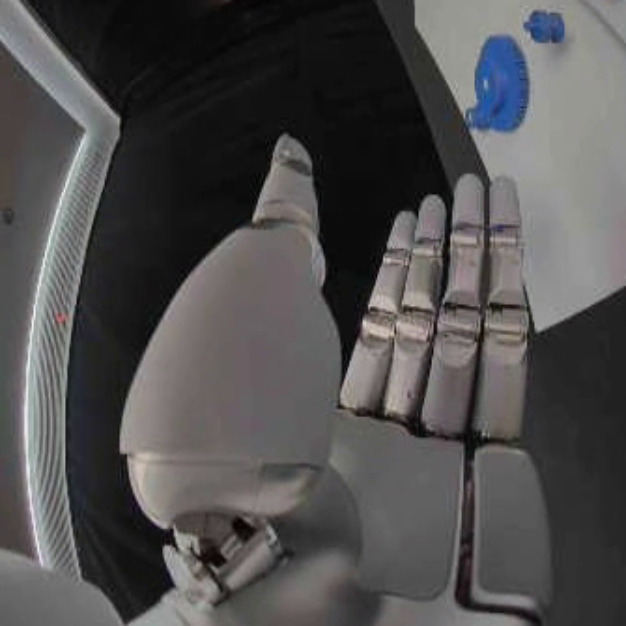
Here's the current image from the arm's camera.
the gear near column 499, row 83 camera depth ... 4.4 in
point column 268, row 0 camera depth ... 34.7 in
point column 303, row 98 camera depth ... 31.9 in
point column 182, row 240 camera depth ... 33.7 in
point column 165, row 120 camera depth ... 42.7 in
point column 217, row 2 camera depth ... 33.7 in
